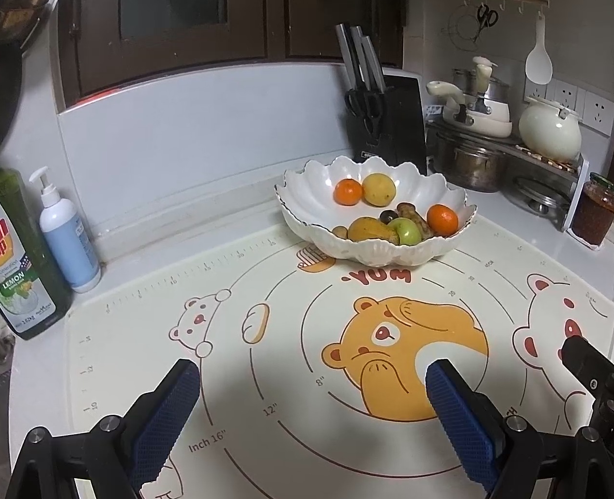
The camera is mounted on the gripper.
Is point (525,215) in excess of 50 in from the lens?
no
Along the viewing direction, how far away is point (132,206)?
41.1 cm
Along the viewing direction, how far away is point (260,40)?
46.0 cm
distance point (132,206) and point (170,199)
6.5 cm
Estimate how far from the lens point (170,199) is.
44.7 cm
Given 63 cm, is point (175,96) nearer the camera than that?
yes
